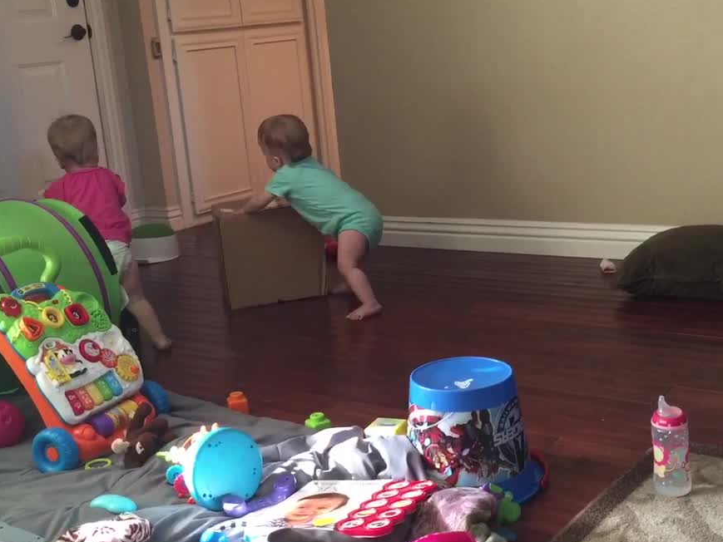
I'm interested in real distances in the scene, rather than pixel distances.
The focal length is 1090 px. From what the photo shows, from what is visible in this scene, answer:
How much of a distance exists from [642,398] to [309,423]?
0.73 m

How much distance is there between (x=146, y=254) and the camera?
4335 millimetres

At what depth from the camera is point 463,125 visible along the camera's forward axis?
3.94 m

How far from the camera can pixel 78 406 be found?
91.9 inches

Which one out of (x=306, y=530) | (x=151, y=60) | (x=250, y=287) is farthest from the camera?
(x=151, y=60)

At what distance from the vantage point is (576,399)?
2.43 m

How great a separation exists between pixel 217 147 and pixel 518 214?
1.88 meters

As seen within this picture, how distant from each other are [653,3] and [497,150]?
738mm

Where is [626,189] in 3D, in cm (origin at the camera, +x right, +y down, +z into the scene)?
(89, -27, 365)

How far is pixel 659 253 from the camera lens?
3.17 m

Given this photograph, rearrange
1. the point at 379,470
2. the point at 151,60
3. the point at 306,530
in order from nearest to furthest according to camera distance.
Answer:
1. the point at 306,530
2. the point at 379,470
3. the point at 151,60

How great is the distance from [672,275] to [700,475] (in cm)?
126

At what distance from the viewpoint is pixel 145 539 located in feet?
5.99

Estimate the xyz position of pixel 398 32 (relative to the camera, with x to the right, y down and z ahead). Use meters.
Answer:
(0.14, -0.89, 4.02)

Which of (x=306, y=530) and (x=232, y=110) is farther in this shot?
(x=232, y=110)

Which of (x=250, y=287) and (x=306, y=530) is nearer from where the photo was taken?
(x=306, y=530)

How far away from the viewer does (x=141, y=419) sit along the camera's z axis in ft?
7.88

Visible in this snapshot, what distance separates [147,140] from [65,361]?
2.83 metres

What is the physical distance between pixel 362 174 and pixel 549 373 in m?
1.83

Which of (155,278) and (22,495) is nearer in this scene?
(22,495)

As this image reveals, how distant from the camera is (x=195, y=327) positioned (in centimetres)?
335

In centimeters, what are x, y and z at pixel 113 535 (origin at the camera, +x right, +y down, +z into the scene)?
(-40, 43, 175)

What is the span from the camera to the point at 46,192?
337 centimetres
